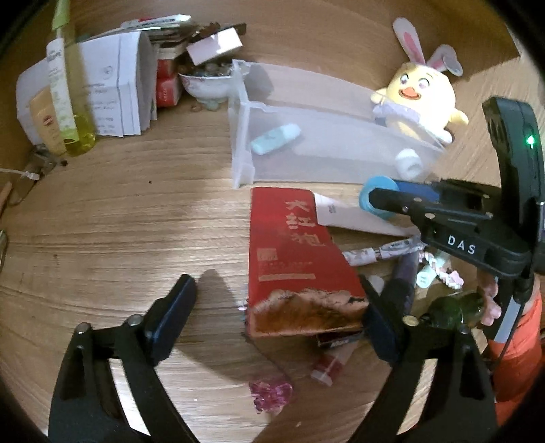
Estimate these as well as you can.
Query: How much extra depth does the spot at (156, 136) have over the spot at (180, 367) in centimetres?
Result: 11.9 cm
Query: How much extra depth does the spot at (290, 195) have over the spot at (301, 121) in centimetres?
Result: 2.8 cm
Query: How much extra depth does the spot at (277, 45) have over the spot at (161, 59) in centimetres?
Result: 9.5 cm
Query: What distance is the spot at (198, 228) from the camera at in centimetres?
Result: 14.8 cm
